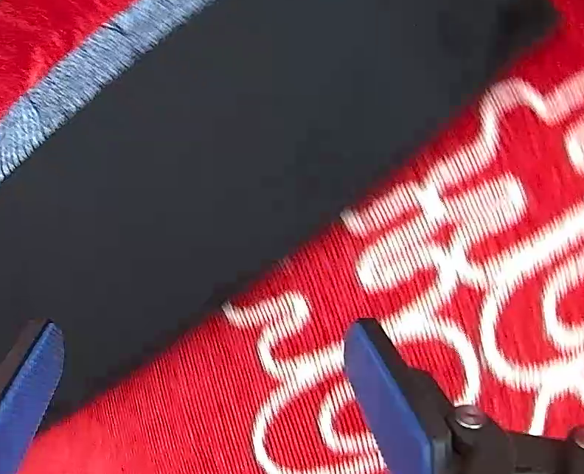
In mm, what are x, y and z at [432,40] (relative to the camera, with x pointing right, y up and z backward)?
(67, 86, -186)

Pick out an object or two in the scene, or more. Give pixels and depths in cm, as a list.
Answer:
- pants [251, 118]: 20.6 cm
- patterned strip [140, 22]: 23.1 cm

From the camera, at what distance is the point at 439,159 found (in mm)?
182

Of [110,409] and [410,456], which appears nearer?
[410,456]

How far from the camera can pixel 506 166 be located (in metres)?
0.173

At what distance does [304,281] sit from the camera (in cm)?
19.2

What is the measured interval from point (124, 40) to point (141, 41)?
0.043 feet

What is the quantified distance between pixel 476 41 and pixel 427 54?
2.5 cm

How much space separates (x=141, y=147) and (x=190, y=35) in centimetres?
6.7

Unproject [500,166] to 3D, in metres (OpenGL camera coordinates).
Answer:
(0.088, 0.027, -0.174)

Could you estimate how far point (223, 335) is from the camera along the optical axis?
19.9cm

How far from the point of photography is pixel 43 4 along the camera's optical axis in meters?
0.238

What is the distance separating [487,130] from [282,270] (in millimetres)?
107

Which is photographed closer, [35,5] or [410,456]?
[410,456]

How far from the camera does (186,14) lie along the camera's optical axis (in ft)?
0.735

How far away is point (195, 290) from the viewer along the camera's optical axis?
0.668ft

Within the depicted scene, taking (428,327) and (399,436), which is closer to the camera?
(399,436)

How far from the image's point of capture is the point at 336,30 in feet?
0.652
